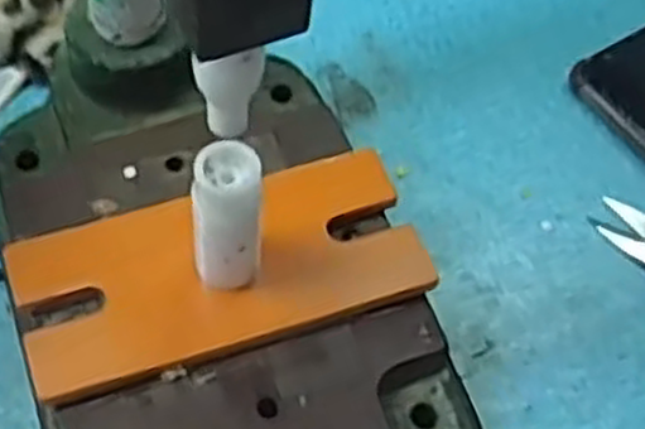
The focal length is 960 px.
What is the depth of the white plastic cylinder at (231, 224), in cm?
35.5
